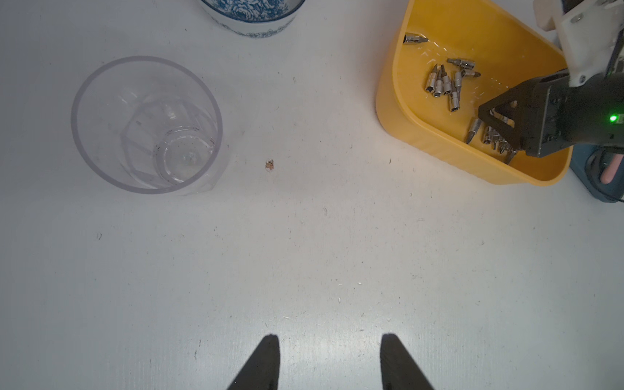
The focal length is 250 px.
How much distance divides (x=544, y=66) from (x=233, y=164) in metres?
0.41

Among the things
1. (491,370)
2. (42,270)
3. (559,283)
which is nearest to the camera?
(42,270)

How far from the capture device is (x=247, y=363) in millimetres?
76

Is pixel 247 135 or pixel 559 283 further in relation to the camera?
pixel 559 283

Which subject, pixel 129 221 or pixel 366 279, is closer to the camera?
pixel 129 221

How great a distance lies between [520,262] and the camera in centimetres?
35.3

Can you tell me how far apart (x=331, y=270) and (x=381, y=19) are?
0.974 ft

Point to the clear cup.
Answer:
[145, 125]

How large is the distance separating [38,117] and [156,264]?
0.15m

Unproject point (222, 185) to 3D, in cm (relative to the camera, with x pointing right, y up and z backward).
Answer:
(-9.0, 0.9, -24.6)

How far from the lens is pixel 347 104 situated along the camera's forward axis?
29.0 centimetres

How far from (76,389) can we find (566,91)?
1.651ft

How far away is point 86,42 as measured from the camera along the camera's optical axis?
224mm

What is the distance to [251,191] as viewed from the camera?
0.25 metres

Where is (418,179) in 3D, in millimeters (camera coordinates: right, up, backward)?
(134, 19, -313)

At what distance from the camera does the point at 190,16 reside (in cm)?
25.0

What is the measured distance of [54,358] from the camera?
20.0 cm

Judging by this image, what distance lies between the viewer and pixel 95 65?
224 millimetres
